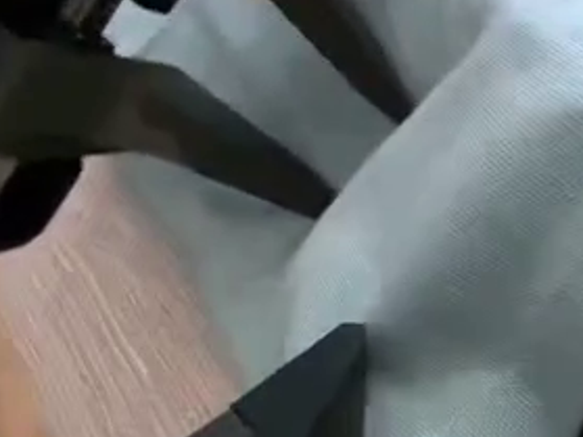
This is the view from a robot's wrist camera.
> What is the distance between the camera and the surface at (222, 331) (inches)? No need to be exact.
roughly 8 in
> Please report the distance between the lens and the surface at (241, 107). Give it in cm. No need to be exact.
roughly 21 cm
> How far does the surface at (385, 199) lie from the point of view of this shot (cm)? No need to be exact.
roughly 13 cm
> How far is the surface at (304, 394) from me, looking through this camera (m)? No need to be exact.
roughly 0.08 m
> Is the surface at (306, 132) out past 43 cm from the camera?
no
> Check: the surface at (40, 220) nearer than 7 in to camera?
no
